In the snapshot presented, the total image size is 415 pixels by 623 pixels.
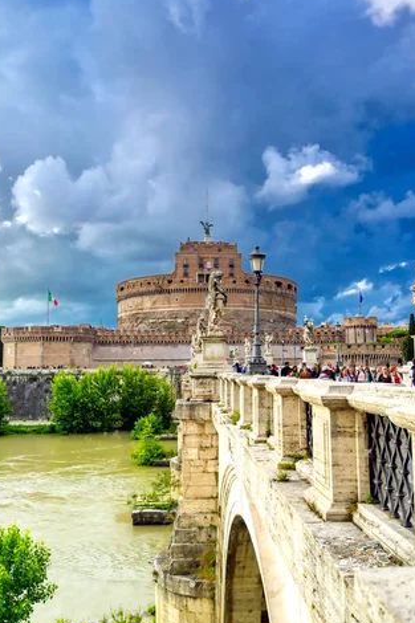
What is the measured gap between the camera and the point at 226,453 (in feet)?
32.4

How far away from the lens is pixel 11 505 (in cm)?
2534

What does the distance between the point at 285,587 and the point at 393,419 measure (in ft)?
7.23

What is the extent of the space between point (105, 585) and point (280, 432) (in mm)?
13710

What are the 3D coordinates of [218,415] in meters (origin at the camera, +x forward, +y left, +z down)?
(11.36, -0.22, 2.09)

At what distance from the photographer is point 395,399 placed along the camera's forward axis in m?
2.51

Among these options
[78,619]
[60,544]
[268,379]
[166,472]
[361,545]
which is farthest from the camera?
[166,472]

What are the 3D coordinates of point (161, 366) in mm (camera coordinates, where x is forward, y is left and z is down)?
(71884, 5785, 6995)

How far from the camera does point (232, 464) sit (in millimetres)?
8639

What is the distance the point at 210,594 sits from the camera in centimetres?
1131

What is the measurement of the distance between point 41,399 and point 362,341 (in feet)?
135

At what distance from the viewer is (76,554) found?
61.6 ft

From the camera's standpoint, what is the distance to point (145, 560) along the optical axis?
1822 cm

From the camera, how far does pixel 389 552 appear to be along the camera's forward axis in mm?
2670

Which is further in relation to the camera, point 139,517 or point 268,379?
point 139,517

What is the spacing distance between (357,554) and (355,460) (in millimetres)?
698

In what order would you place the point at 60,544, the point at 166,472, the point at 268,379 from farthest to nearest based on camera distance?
the point at 166,472
the point at 60,544
the point at 268,379

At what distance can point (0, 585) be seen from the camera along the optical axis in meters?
9.65

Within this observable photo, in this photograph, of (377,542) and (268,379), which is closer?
(377,542)

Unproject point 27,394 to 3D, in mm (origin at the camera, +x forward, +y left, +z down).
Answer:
(57880, 18016, 8376)

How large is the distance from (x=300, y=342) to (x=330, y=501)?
70802 millimetres

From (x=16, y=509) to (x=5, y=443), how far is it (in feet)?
67.3

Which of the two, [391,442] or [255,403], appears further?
[255,403]
